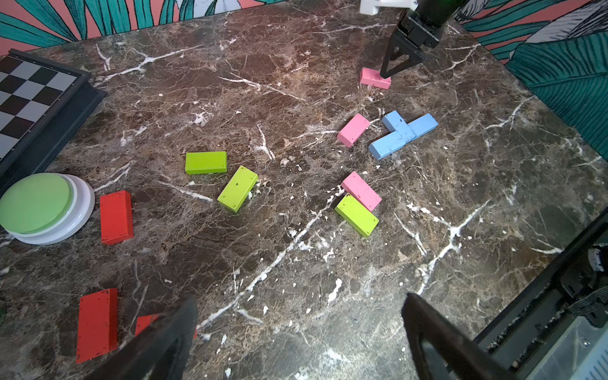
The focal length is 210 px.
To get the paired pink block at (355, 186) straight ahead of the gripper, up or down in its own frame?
down

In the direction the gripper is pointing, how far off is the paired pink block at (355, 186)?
23.5 cm

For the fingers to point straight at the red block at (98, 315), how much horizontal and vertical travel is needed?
22.1 cm to the left, 14.0 cm down

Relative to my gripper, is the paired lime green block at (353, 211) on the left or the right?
right

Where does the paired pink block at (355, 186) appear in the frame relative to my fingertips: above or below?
above

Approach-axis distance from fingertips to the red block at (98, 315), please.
8.6 cm

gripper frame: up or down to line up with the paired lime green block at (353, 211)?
down

